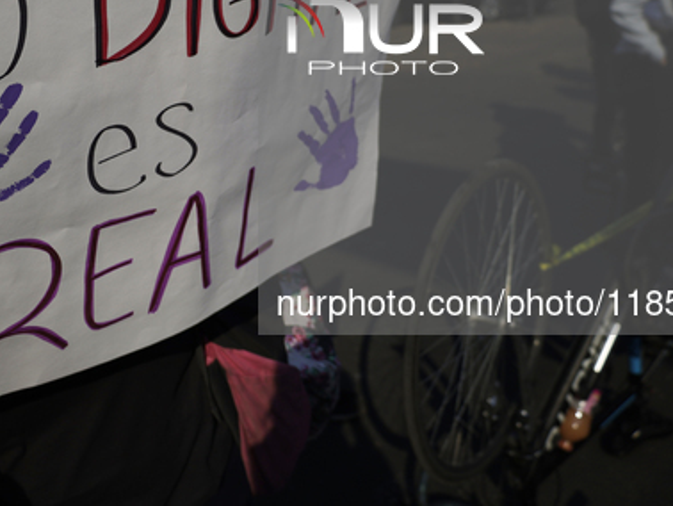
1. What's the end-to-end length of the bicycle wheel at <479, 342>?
0.59 m
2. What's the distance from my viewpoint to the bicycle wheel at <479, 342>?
2.02 m
